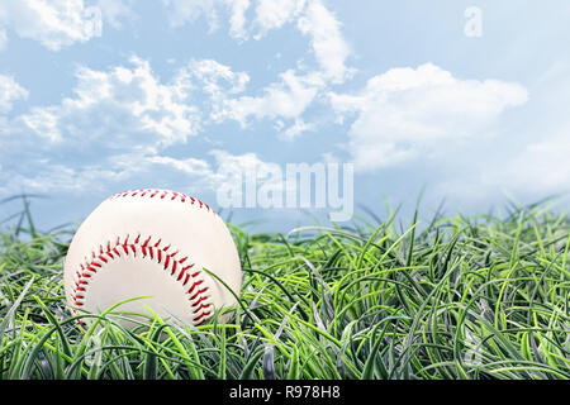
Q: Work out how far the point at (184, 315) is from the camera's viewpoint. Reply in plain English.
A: I'd estimate 36.6 centimetres.
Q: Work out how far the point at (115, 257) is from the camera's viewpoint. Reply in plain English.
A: I'd estimate 36.1 centimetres.
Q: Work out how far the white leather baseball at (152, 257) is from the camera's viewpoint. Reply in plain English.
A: I'd estimate 36.0 centimetres.
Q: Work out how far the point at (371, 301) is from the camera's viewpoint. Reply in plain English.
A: I'd estimate 39.0 centimetres.
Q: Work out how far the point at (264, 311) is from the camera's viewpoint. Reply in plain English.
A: I'd estimate 39.7 centimetres.
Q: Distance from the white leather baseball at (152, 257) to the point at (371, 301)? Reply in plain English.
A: That's roughly 10.1 centimetres.
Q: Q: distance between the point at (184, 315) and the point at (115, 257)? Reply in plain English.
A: 3.8 centimetres
